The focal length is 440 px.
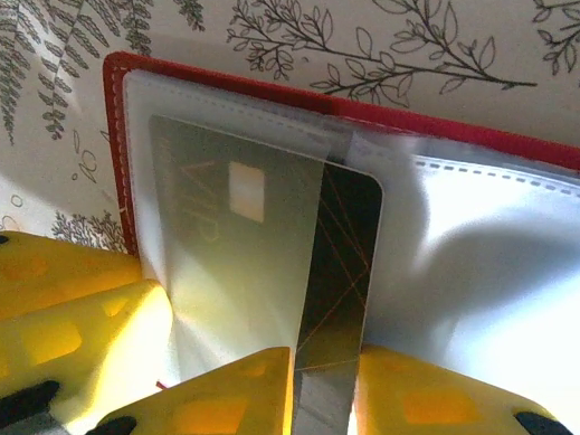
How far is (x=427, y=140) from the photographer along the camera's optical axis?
6.7cm

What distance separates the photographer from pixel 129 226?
12.6 cm

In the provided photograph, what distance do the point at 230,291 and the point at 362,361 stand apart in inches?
1.30

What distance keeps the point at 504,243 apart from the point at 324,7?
53mm

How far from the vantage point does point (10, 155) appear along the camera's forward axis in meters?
0.15

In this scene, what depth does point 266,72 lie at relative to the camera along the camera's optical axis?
0.296 ft

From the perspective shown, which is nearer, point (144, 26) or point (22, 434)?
point (22, 434)

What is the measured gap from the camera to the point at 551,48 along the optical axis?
0.07 metres

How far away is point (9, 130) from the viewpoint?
0.14 meters

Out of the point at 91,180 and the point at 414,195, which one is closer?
the point at 414,195

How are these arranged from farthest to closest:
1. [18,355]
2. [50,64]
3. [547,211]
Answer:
[50,64]
[18,355]
[547,211]

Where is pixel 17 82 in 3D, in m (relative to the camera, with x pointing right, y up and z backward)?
(-0.080, 0.040, -0.131)

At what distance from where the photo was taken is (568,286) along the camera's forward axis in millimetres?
64

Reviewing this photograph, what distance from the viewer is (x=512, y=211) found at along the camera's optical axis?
64 millimetres

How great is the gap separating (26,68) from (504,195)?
0.429 ft

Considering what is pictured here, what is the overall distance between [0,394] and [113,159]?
0.207 ft

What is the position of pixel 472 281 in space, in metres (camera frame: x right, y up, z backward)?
(0.030, -0.011, -0.071)
